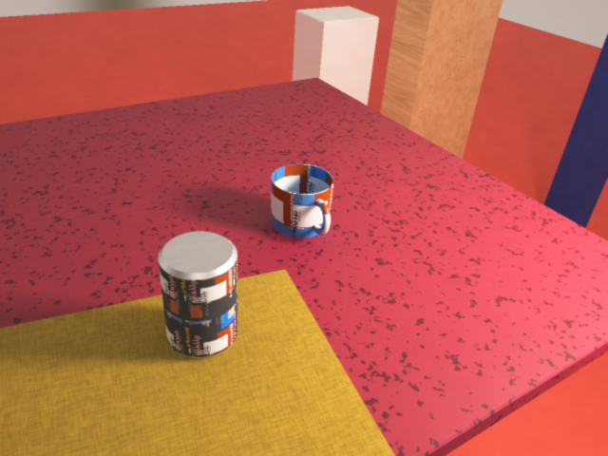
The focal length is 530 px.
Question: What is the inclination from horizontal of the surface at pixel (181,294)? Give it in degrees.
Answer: 90

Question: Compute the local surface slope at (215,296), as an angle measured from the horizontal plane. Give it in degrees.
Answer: 90

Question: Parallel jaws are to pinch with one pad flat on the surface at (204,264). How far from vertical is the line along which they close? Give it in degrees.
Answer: 0

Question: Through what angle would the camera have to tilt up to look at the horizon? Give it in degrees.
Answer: 34

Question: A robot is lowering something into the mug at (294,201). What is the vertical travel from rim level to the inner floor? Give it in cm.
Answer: 6.7

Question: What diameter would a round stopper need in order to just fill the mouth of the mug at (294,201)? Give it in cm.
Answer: 8.2

